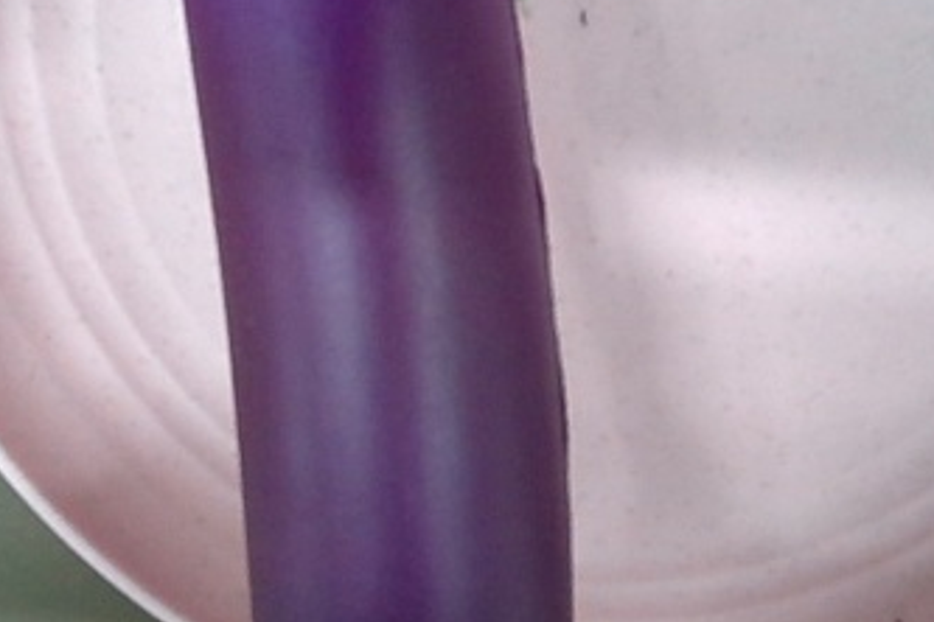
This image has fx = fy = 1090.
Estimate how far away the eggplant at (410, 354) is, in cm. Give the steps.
Physical span ≈ 3.5 cm
Opposite edges: (234, 365), (556, 346)
Span in the image = √((556 − 234)² + (365 − 346)²) = 323 px
Distance from the camera = focal length × physical span ÷ span in the image = 1090 × 3.5 ÷ 323 = 11.8 cm
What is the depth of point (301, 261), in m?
0.11
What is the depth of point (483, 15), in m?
0.11
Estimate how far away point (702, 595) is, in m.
0.17
